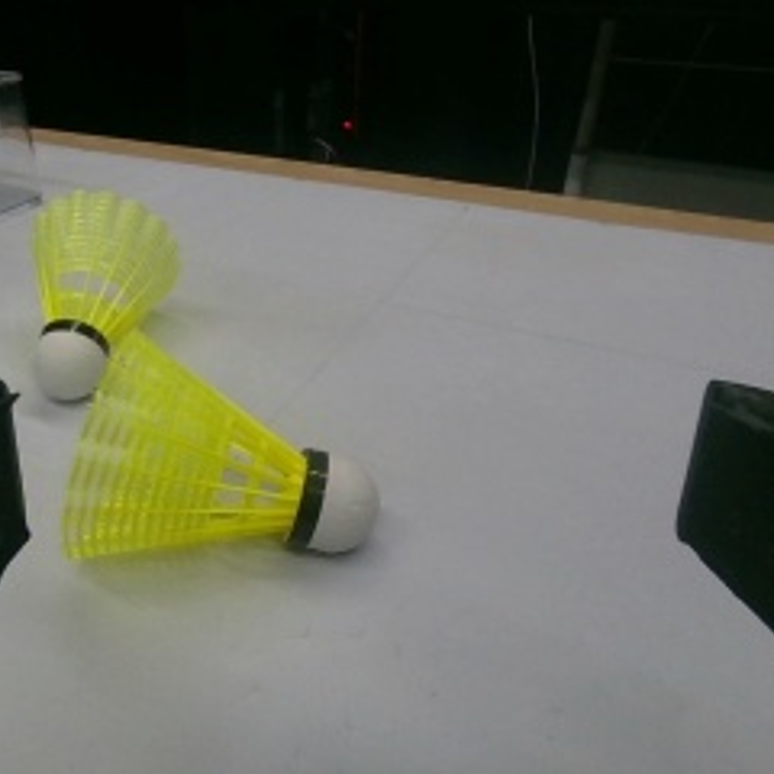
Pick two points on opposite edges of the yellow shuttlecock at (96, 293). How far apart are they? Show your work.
Actual span ≈ 5.0 cm
Edges: (44, 295), (167, 292)
Span in pixels = √((167 − 44)² + (295 − 292)²) = 123 px
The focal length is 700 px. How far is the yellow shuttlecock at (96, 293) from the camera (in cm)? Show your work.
Distance from the camera = focal length × actual span ÷ span in pixels = 700 × 5.0 ÷ 123 = 28.5 cm
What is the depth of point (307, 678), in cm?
16.8
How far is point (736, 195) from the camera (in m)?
1.433
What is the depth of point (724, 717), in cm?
15.9
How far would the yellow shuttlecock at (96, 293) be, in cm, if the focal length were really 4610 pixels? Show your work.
Distance from the camera = focal length × actual span ÷ span in pixels = 4610 × 5.0 ÷ 123 = 187.4 cm
